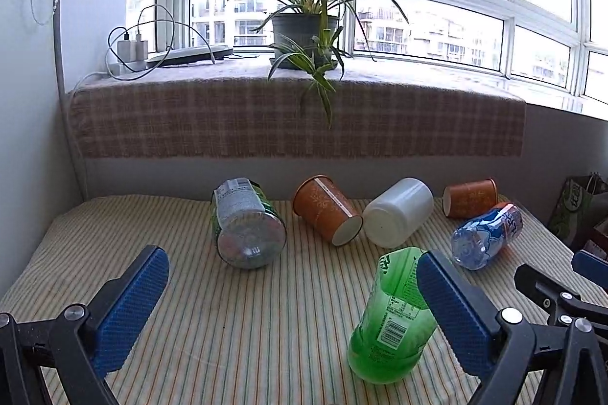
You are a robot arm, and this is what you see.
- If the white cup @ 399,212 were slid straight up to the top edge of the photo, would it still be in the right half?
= yes
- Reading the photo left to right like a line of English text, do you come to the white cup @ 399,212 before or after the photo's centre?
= after
